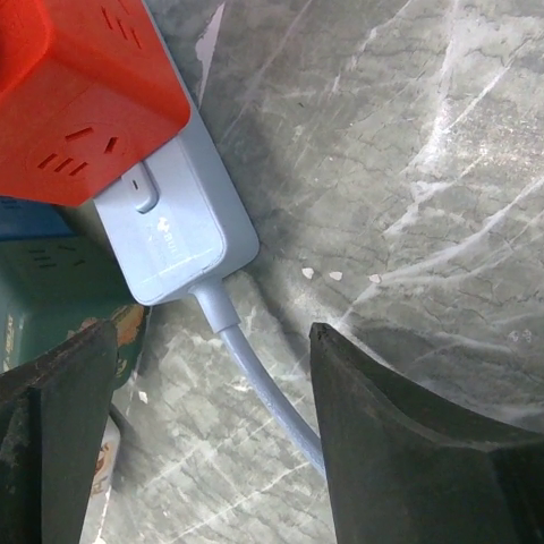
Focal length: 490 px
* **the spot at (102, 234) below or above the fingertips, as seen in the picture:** above
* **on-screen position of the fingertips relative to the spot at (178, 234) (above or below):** below
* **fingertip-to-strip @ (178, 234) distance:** 35 mm
